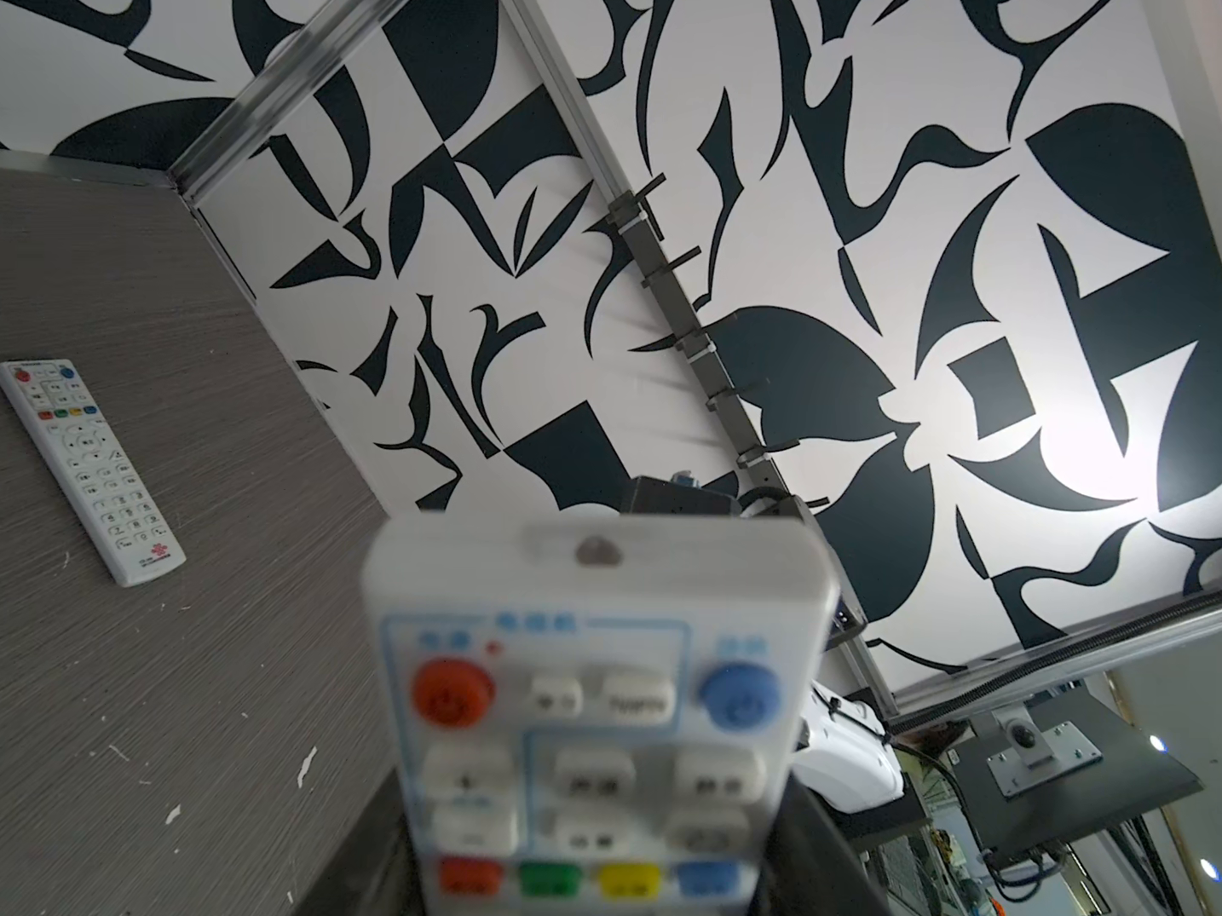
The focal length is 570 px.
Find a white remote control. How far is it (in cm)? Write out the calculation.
Pixel: (65, 421)
Edges: (29, 361), (156, 576)
Apparent size = sqrt((156 - 29)^2 + (576 - 361)^2) = 250 px
Real size ≈ 18.4 cm
Distance = focal length * real size / apparent size = 570 * 18.4 / 250 = 42.0 cm
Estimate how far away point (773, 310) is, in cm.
65.9
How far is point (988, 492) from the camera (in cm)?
67.8
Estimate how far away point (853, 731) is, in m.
0.399
